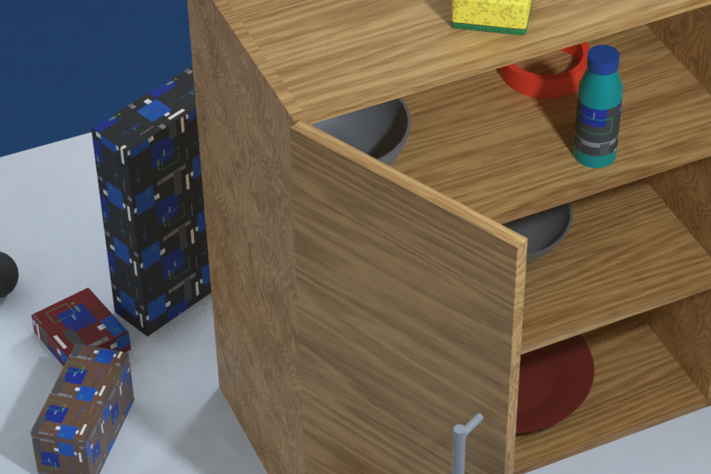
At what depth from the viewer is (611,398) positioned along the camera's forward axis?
2321 millimetres

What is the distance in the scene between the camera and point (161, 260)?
2.362 m

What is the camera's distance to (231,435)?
230.4cm

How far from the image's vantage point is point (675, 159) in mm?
2030

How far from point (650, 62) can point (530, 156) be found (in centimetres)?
19.7

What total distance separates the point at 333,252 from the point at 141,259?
546 millimetres

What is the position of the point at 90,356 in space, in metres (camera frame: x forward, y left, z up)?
(2.286, 0.291, -0.131)

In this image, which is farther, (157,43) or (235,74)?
(157,43)

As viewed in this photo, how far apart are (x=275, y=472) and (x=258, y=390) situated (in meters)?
0.100

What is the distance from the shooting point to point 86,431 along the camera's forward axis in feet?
7.238

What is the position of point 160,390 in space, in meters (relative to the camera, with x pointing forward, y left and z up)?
(2.353, 0.221, -0.174)

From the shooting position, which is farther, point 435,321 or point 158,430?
point 158,430

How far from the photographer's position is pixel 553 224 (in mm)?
2223

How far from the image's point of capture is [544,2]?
6.219 feet

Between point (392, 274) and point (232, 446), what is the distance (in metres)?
0.562

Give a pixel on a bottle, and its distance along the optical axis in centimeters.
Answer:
[598, 109], 197.0 centimeters

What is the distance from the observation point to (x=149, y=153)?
2.251 metres

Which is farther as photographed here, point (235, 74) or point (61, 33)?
point (61, 33)
